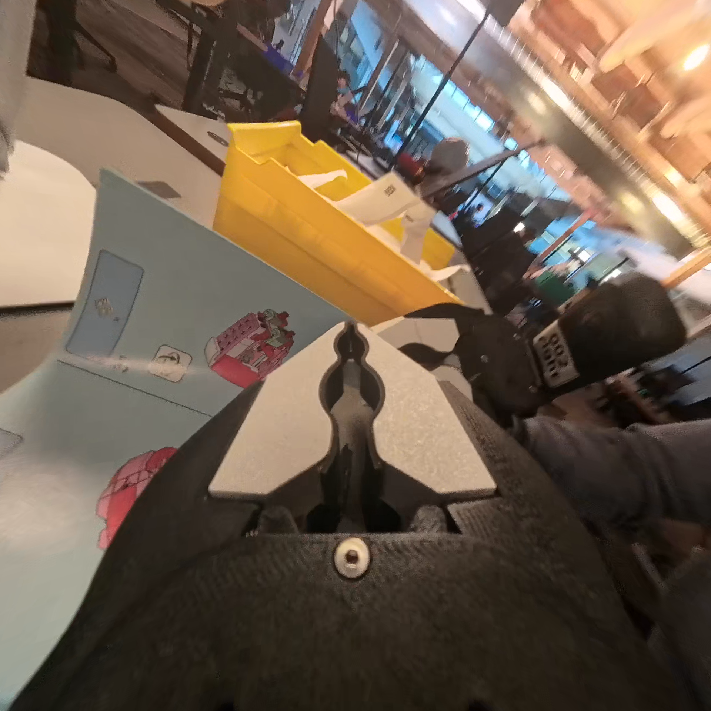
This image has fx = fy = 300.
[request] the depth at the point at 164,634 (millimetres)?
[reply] About 42mm
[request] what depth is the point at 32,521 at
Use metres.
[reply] About 0.103m
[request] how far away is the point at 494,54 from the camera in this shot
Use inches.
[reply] About 169.4in
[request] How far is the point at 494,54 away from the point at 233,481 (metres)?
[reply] About 6.422m
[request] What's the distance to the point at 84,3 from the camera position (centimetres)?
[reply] About 254.9cm
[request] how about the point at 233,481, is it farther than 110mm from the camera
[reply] No
